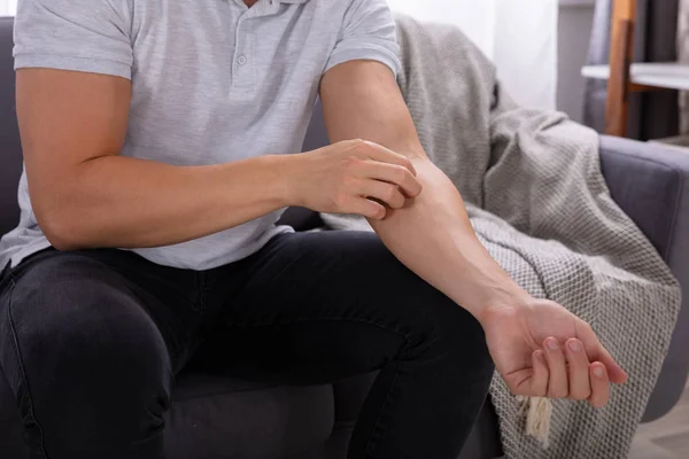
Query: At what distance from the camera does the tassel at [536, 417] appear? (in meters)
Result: 2.09
